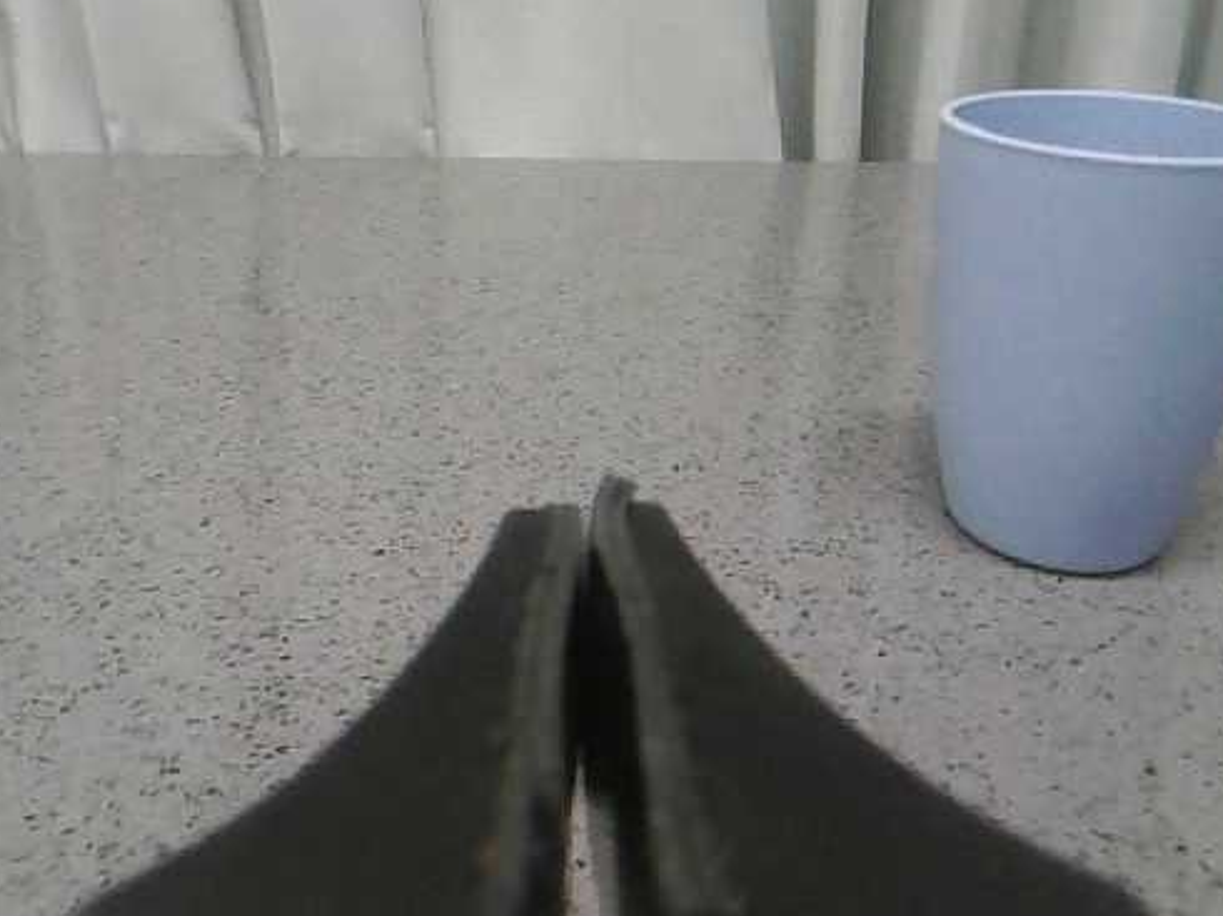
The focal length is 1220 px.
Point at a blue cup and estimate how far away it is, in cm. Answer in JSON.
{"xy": [1109, 225], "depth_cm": 25.6}
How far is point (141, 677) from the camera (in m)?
0.257
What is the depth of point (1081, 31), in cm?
69.6
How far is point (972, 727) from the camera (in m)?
0.246
